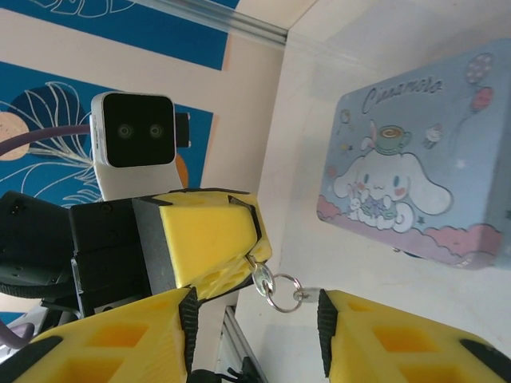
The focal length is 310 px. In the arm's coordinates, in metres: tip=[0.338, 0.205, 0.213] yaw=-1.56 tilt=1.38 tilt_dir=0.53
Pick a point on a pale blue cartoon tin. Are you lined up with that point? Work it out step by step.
Pale blue cartoon tin: pixel (419, 179)
Where the gripper would land if lowered straight down: right of the image
Error right in the image ≈ -0.032 m
Error up in the image ≈ 0.094 m
Image right, in the arm's axes = (cos(yaw), sin(yaw)) = (cos(-1.56), sin(-1.56)) = (0.011, -1.000)
Image up, in the arm's axes = (-sin(yaw), cos(yaw)) = (1.000, 0.011)
Move = error right · image right + error up · image up = -0.032 · (0.011, -1.000) + 0.094 · (1.000, 0.011) = (0.094, 0.033) m
New position = tip + move = (0.338, 0.205) + (0.094, 0.033) = (0.432, 0.238) m
Distance to move = √(0.094² + 0.033²) = 0.100 m
Lined up (within 0.02 m)? 0.100 ≥ 0.02, so no
